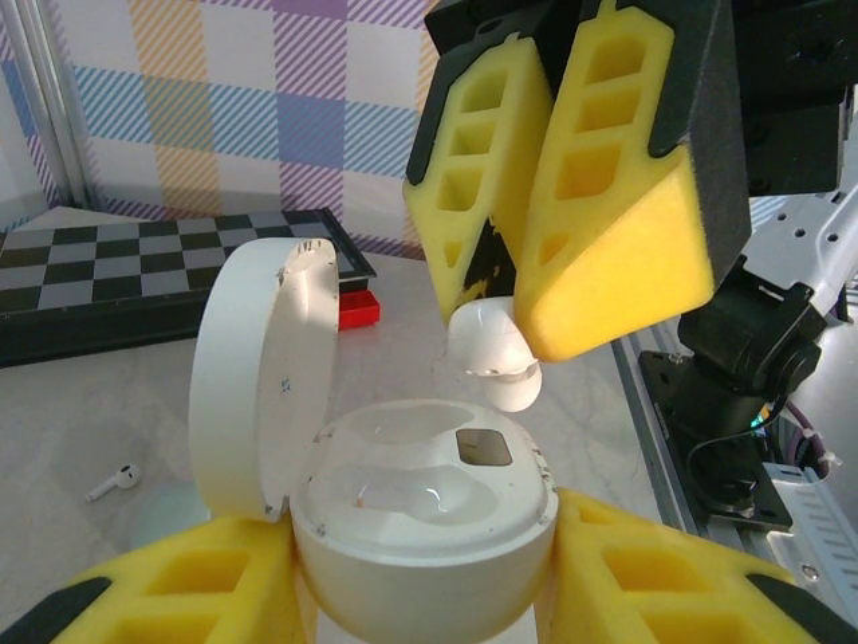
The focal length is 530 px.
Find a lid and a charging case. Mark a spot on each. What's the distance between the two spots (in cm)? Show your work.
Lid: pixel (266, 342), depth ≈ 6.0 cm
Charging case: pixel (418, 502), depth ≈ 6.9 cm
Offset in the image plane ≈ 2.7 cm
Depth offset = 6.9 − 6.0 = 0.9 cm
Total distance = √(offset in the image plane² + depth offset²) = √(2.7² + 0.9²) = 2.8 cm
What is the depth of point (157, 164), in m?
0.72
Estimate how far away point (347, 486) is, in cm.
7.3
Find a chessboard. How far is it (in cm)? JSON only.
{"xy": [87, 289], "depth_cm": 46.8}
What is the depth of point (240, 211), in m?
0.75
